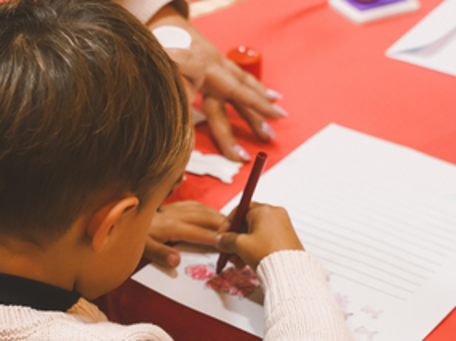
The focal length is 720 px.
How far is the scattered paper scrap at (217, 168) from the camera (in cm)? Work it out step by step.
Edges: (189, 159), (237, 173)
Physical size ≈ 6.4 cm
Size in pixels = √((237 − 189)² + (173 − 159)²) = 50 px
Distance from the camera = focal length × physical size ÷ size in pixels = 720 × 6.4 ÷ 50 = 92.2 cm
